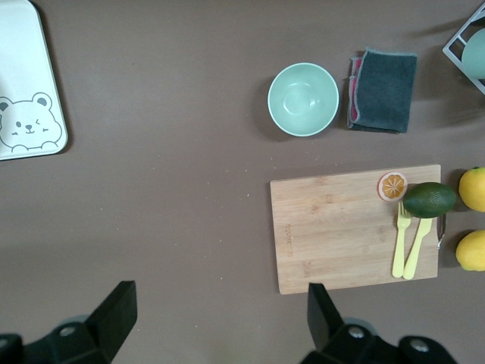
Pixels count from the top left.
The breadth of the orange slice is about 57mm.
